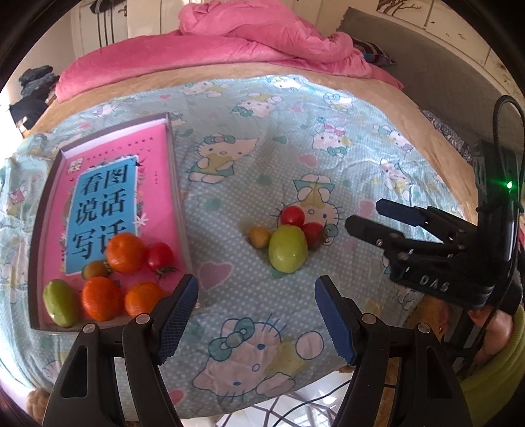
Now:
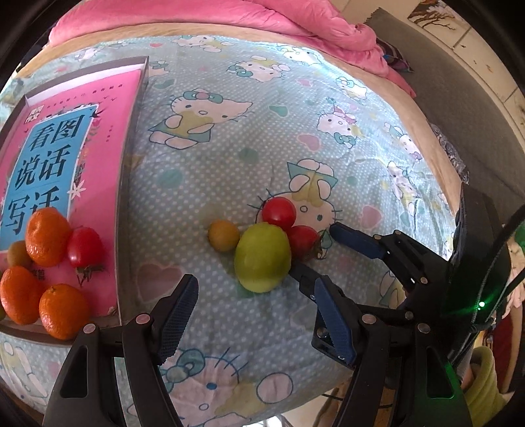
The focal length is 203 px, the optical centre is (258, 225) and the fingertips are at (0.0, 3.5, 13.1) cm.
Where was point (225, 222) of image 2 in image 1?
[258, 228]
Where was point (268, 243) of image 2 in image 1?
[290, 238]
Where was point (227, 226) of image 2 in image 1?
[260, 230]
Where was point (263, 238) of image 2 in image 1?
[286, 235]
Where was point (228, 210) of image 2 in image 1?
[256, 220]
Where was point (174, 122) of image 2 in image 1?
[204, 163]
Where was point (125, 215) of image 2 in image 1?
[185, 233]
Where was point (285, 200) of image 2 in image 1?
[296, 207]
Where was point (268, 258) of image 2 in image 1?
[291, 248]
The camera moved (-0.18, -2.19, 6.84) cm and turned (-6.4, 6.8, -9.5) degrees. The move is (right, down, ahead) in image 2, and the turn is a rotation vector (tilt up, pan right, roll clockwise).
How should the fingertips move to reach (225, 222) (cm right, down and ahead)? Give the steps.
Same point in image 1: (258, 228)
Lens distortion: small
With the camera's turn undone = (258, 228) rotated by (6.4, -6.8, 9.5) degrees = (235, 203)
Shift in y = 203 - 222 = -19 px
Pixels from centre = 203 - 225 = -22 px
Depth = (focal length × move down - pixels from centre × move ahead) / shift = (203 × (-2.19) - (-22) × 6.84) / (-19) = (-444.57 - (-150.48)) / (-19) = -294.09 / (-19) = 15.5 cm
Right of the camera = (x - centre x) × depth / focal length = (225 - 258) × 15.5 / 203 = -2.5 cm
Down from the camera = (y - centre y) × depth / focal length = (222 - 225) × 15.5 / 203 = -0.2 cm
From the fingertips = (right, down, depth) - fingertips = (-2.5, -0.2, 15.5) - (0.0, 3.5, 13.1) = (-2.5, -3.7, 2.4) cm
If I closed now, would that point be between the fingertips? no
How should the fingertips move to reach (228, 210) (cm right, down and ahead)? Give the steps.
Same point in image 1: (256, 220)
Lens distortion: small
With the camera's turn undone = (256, 220) rotated by (6.4, -6.8, 9.5) degrees = (234, 195)
Shift in y = 195 - 210 = -15 px
Pixels from centre = 195 - 225 = -30 px
Depth = (focal length × move down - pixels from centre × move ahead) / shift = (203 × (-2.19) - (-30) × 6.84) / (-15) = (-444.57 - (-205.2)) / (-15) = -239.37 / (-15) = 16.0 cm
Right of the camera = (x - centre x) × depth / focal length = (228 - 258) × 16.0 / 203 = -2.4 cm
Down from the camera = (y - centre y) × depth / focal length = (210 - 225) × 16.0 / 203 = -1.2 cm
From the fingertips = (right, down, depth) - fingertips = (-2.4, -1.2, 16.0) - (0.0, 3.5, 13.1) = (-2.4, -4.7, 2.9) cm
If I closed now, would that point be between the fingertips? no
